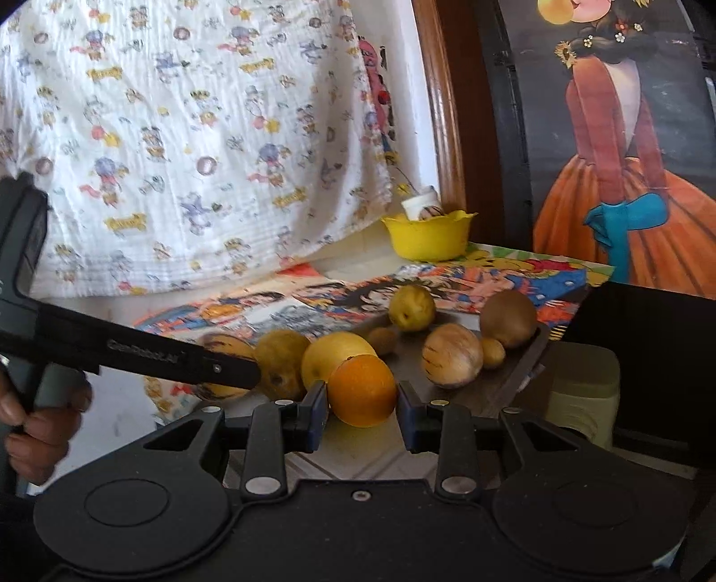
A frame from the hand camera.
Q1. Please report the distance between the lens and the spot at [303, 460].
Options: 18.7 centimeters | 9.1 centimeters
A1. 18.7 centimeters

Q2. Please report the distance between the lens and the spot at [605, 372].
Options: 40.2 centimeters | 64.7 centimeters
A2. 64.7 centimeters

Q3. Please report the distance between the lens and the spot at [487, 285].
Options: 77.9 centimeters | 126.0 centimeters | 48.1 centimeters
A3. 48.1 centimeters

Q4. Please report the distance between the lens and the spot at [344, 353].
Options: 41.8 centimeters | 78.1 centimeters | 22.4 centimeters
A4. 22.4 centimeters

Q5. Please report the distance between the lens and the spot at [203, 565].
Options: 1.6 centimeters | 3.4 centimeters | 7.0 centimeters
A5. 3.4 centimeters

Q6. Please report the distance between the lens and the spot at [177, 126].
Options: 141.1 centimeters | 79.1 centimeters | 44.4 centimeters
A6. 44.4 centimeters

